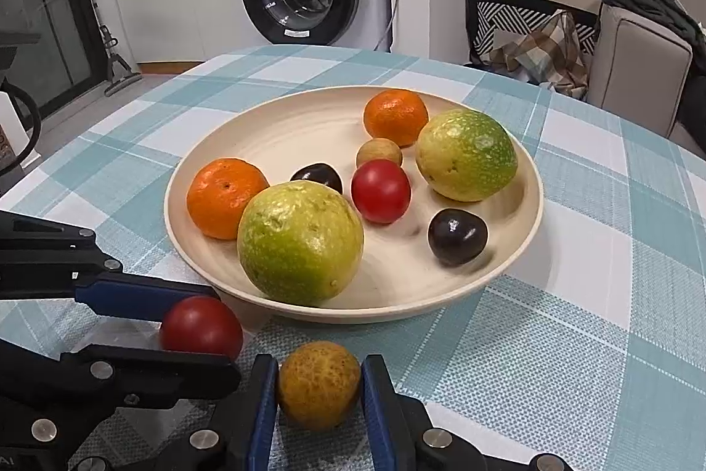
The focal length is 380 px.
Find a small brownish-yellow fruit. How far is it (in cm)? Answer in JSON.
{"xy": [319, 385], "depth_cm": 10.6}
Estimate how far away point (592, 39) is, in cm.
90.0
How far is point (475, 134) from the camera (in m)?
0.153
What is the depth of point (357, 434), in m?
0.123
